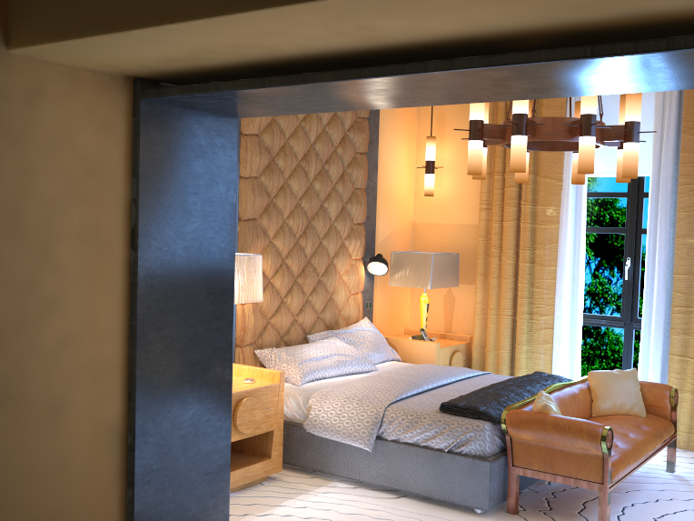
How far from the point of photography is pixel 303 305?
244 inches

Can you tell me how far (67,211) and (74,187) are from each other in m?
0.10

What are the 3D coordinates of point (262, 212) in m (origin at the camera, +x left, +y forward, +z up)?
(0.60, 5.80, 0.34)

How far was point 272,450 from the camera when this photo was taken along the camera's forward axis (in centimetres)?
503

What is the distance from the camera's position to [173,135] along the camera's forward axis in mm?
3560

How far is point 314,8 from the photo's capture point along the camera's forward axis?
87.8 inches

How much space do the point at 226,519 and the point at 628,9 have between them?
9.74 ft

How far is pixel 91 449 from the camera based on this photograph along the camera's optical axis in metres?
3.33

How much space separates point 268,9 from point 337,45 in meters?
0.43

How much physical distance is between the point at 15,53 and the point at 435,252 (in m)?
4.69

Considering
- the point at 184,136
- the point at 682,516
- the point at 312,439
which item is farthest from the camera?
the point at 312,439

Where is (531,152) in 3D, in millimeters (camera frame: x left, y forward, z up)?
(-1541, 6663, 901)

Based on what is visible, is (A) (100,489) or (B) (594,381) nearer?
(A) (100,489)

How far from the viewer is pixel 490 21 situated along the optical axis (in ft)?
7.45

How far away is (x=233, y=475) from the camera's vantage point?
15.6ft

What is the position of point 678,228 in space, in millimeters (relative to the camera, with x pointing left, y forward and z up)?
(-2528, 6030, 244)

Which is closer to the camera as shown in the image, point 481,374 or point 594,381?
point 594,381

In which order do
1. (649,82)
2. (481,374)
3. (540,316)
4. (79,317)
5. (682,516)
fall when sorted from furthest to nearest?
(540,316), (481,374), (682,516), (79,317), (649,82)

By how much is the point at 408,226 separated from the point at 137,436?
4.44m

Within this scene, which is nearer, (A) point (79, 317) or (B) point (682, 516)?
(A) point (79, 317)

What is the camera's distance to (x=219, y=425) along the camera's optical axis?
3862mm

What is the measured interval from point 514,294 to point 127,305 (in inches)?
162

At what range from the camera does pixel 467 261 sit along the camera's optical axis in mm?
7254
